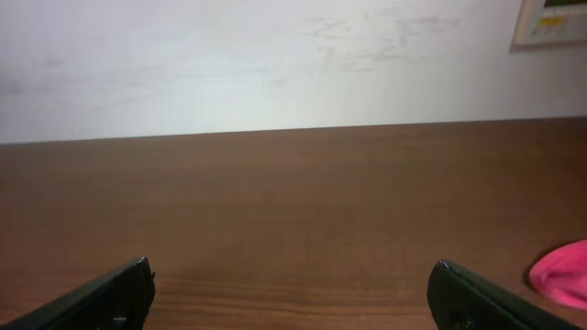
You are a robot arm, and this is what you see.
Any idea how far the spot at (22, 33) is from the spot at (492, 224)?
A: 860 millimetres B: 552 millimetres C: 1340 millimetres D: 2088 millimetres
A
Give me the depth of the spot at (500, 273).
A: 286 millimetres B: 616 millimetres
A
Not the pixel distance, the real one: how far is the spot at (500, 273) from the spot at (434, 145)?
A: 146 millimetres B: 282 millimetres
B
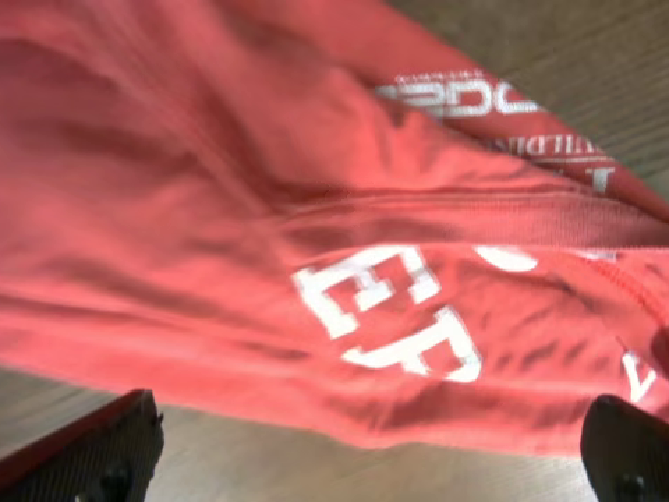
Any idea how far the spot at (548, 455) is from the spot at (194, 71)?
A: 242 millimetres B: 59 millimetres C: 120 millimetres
A
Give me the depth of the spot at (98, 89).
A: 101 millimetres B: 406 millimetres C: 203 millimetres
C
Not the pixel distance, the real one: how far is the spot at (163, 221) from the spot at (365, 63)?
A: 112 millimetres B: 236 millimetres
A
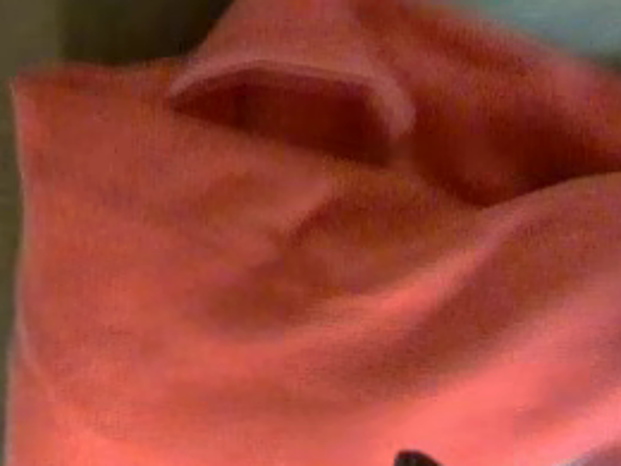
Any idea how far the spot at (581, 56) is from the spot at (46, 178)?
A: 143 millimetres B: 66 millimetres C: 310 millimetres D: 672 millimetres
A
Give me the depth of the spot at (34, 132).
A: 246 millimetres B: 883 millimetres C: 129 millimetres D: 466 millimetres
C
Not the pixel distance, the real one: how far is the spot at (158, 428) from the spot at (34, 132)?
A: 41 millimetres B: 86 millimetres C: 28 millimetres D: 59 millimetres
D
